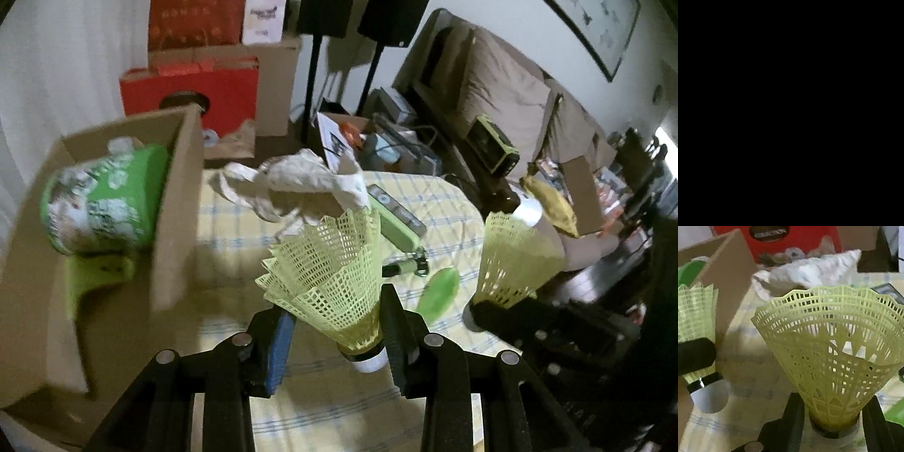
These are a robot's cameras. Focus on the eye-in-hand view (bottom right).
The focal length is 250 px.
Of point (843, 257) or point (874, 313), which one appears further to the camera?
point (843, 257)

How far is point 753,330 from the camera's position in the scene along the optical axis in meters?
0.354

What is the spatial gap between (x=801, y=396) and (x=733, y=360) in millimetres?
231

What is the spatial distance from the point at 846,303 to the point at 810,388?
42mm

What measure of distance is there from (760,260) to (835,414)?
26.40 inches

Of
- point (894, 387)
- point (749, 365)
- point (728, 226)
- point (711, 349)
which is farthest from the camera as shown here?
point (728, 226)

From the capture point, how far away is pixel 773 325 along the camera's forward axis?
11.7 cm

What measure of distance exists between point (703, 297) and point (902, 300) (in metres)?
0.220

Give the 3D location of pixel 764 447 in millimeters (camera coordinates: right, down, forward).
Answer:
(-10, 37, 81)

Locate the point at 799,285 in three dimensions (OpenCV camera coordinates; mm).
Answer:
(7, -53, 247)

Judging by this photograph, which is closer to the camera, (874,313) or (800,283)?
(874,313)

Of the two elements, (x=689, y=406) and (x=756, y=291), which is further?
(x=756, y=291)

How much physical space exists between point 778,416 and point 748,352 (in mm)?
106

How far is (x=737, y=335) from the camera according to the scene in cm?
35.8

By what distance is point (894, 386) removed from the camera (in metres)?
0.233

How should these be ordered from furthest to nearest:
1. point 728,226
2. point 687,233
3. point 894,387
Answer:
1. point 728,226
2. point 687,233
3. point 894,387

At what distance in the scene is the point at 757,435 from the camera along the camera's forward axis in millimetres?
250

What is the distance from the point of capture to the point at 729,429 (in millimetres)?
264

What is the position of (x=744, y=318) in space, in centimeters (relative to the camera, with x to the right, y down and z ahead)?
(-6.9, -3.0, 37.5)

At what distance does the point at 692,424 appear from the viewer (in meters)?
0.283

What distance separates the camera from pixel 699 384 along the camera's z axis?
0.154 meters

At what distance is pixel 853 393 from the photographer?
100mm

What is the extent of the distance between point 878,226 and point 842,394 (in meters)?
0.769
